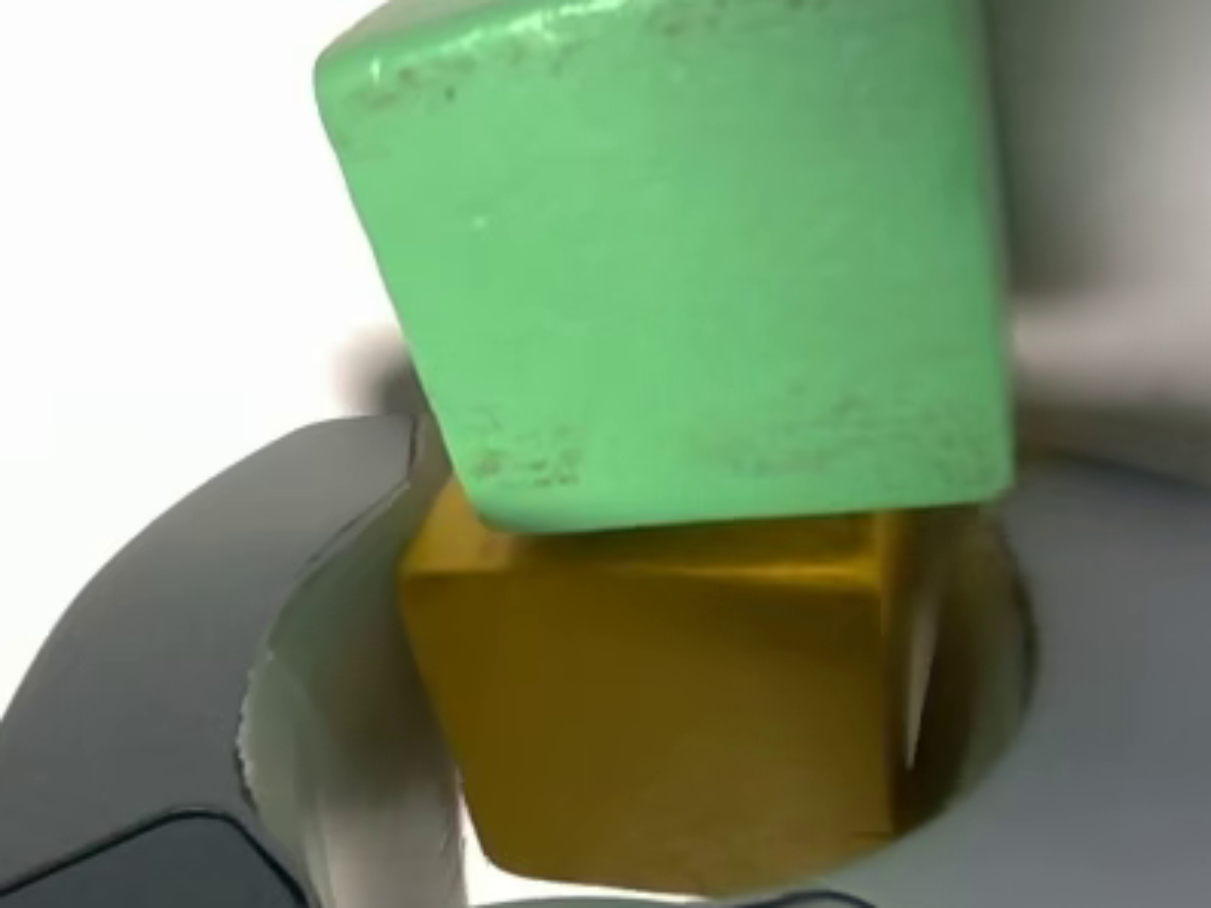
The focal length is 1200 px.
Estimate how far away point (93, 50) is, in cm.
13.0
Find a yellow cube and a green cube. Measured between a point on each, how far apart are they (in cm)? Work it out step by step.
Yellow cube: at (674, 707), depth ≈ 9.9 cm
Green cube: at (662, 142), depth ≈ 7.4 cm
Gap across the image ≈ 3.9 cm
Depth gap = 9.9 − 7.4 = 2.5 cm
Distance = √(gap across the image² + depth gap²) = √(3.9² + 2.5²) = 4.6 cm
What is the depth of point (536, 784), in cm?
10.9
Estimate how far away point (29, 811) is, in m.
0.076
